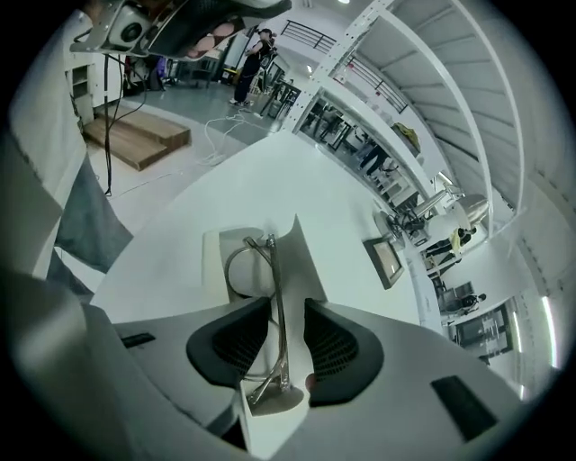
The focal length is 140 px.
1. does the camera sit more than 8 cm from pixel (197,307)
yes
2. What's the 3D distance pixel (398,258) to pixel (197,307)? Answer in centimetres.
About 44.5 cm apart.
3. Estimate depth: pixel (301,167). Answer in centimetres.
Around 34.3 cm.
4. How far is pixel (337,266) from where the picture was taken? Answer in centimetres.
That's 20.8 cm.
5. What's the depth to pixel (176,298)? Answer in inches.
I'd estimate 3.9 in.
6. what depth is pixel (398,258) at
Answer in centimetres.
Roughly 31.4 cm.
